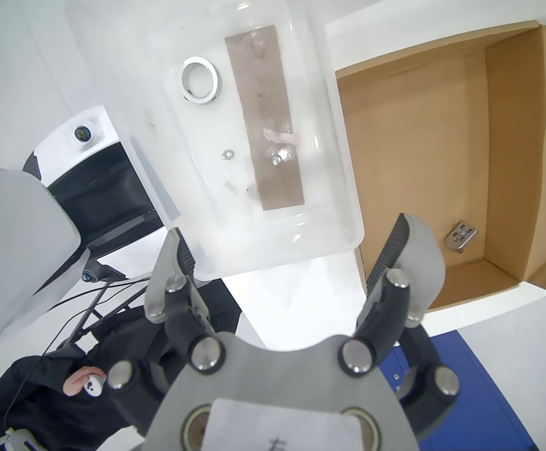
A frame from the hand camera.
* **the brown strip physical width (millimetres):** 57
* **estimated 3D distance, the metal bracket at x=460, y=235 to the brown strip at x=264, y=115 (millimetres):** 320
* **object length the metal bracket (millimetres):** 42
